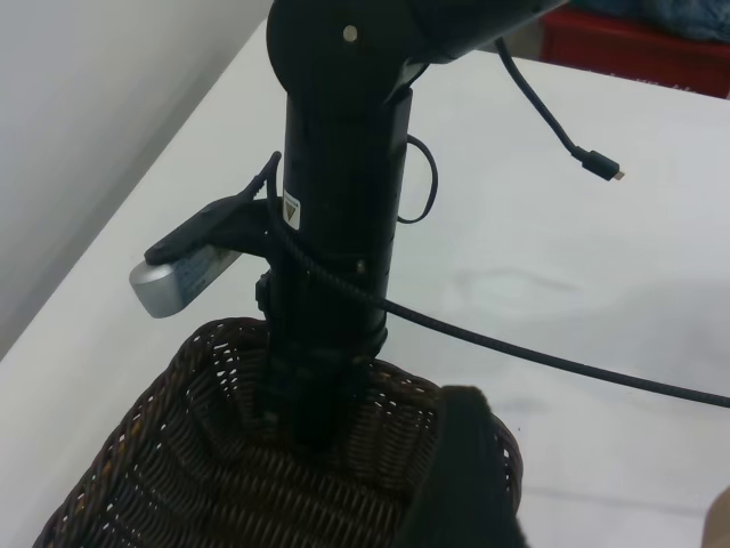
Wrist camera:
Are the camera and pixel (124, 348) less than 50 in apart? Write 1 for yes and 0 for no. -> 1
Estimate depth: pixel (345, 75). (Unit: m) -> 0.321
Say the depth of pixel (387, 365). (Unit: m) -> 0.478
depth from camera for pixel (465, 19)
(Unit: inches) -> 11.6
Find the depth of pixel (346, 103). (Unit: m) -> 0.330
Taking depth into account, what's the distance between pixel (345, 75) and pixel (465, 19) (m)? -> 0.060
